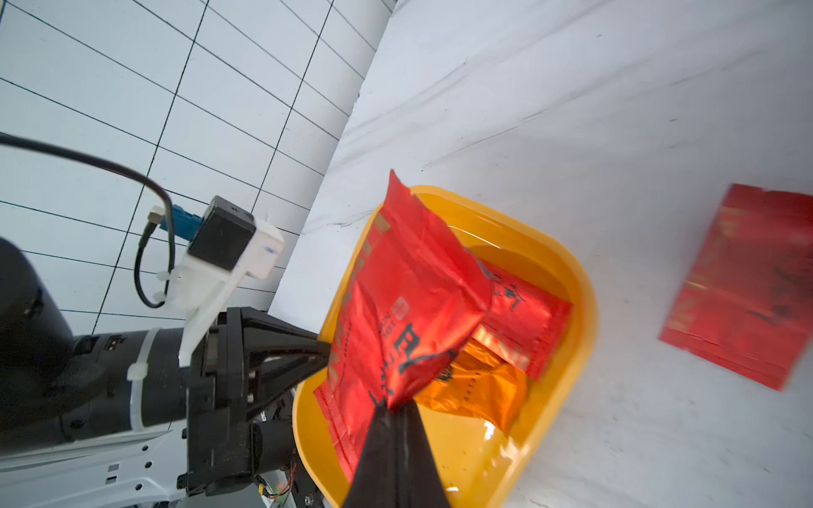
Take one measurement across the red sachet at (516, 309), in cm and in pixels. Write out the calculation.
Actual span ≈ 5.7 cm
Endpoints: (495, 353), (530, 283)
Span in pixels = √((530 - 495)² + (353 - 283)²) = 78 px
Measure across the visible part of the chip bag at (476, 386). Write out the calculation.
Actual span ≈ 5.5 cm
Endpoints: (461, 415), (494, 354)
Span in pixels = √((494 - 461)² + (415 - 354)²) = 69 px
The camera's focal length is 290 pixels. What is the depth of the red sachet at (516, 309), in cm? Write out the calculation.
Distance from the camera = focal length × actual span / span in pixels = 290 × 5.7 / 78 = 21.2 cm
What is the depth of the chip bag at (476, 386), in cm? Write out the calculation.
Distance from the camera = focal length × actual span / span in pixels = 290 × 5.5 / 69 = 23.1 cm
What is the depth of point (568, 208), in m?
0.265
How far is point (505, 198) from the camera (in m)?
0.312
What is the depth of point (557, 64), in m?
0.308
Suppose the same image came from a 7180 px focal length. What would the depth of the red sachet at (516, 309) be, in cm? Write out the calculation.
Distance from the camera = focal length × actual span / span in pixels = 7180 × 5.7 / 78 = 524.7 cm
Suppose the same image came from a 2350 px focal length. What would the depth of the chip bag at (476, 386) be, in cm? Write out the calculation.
Distance from the camera = focal length × actual span / span in pixels = 2350 × 5.5 / 69 = 187.3 cm
